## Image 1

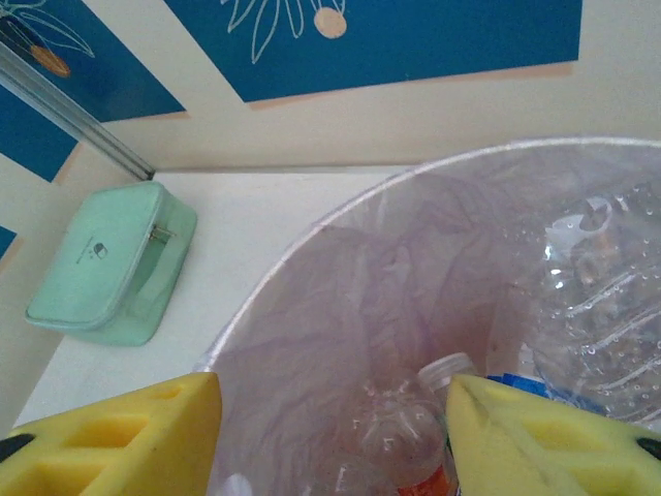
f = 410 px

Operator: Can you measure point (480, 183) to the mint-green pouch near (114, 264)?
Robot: About 58.6 cm.
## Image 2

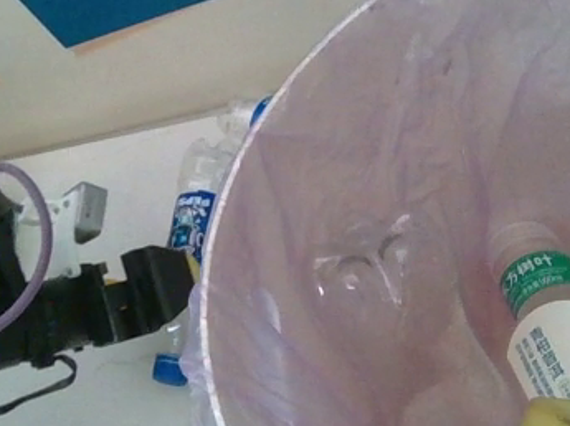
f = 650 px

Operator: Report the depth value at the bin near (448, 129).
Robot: About 31.2 cm.
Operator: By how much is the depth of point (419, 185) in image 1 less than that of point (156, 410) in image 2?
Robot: 38.8 cm.
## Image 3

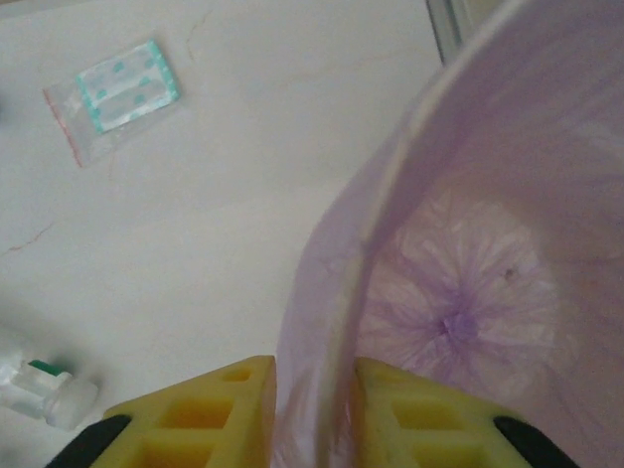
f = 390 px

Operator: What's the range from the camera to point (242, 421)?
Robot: About 6.3 cm.
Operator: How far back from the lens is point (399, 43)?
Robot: About 39.1 cm.
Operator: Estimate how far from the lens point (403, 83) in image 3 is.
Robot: About 38.8 cm.
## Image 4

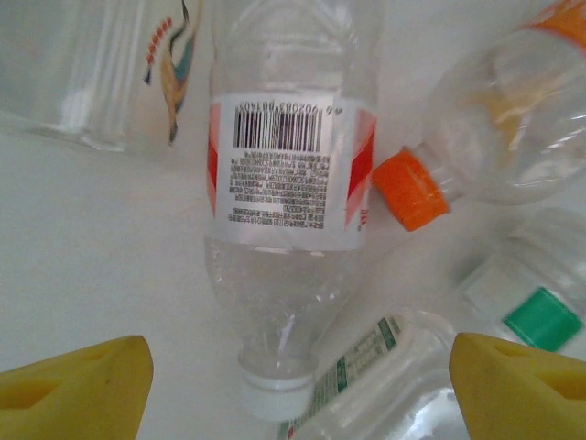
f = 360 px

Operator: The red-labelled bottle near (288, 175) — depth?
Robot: About 11.3 cm.
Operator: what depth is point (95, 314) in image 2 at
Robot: About 46.8 cm.
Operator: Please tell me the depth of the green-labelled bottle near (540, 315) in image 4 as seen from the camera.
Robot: About 12.5 cm.
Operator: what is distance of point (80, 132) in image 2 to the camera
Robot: About 84.6 cm.
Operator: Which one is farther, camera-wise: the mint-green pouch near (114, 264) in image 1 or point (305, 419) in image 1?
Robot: The mint-green pouch near (114, 264) in image 1.
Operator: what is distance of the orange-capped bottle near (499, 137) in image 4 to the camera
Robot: About 12.3 cm.
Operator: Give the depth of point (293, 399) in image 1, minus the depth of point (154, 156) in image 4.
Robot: 3.7 cm.
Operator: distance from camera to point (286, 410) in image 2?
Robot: About 23.6 cm.
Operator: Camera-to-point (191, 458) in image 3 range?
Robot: About 6.0 cm.
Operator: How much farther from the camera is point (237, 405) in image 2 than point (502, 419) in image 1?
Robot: 13.9 cm.
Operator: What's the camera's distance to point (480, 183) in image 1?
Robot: About 17.7 cm.
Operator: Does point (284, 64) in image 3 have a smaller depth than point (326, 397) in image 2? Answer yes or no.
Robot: No.
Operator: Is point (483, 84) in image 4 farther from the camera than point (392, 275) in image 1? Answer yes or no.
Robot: No.
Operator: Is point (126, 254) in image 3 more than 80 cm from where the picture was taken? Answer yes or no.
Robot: No.
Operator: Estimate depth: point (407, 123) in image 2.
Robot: About 30.3 cm.
